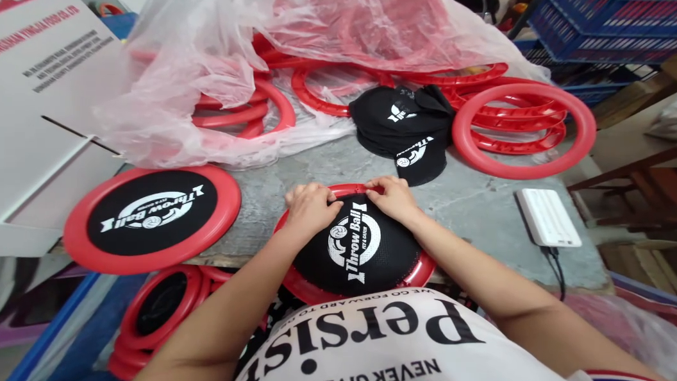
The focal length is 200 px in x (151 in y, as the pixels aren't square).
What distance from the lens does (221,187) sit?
16.90 inches

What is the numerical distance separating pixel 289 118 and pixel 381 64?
1.016 feet

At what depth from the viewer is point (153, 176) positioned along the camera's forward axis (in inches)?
17.68

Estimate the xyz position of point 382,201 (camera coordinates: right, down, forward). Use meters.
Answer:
(0.076, 0.024, 0.338)

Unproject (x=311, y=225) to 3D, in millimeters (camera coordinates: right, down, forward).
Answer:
(-41, 72, 313)

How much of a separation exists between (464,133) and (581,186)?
3.969 ft

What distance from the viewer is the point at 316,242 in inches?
14.21

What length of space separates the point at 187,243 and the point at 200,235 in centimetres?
2.7

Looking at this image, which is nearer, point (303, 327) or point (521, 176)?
point (303, 327)

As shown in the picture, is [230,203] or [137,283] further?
[137,283]

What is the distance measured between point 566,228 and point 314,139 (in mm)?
551

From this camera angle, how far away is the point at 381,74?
585 millimetres

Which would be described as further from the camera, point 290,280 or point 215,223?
point 215,223

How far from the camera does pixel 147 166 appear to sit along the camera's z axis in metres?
0.439

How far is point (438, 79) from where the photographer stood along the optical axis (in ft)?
1.783

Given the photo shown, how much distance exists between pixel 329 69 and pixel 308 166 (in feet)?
1.428

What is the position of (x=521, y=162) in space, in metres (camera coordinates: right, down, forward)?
(0.436, -0.088, 0.454)

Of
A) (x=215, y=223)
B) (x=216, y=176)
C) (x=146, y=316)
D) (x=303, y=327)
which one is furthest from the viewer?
(x=146, y=316)

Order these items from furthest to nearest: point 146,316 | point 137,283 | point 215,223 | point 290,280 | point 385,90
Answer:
point 137,283 > point 146,316 > point 385,90 > point 215,223 > point 290,280

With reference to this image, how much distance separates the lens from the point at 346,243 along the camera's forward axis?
35.8 centimetres

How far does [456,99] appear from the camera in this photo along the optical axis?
49.7 centimetres

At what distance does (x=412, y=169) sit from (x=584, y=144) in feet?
1.217

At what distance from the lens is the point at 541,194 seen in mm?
378
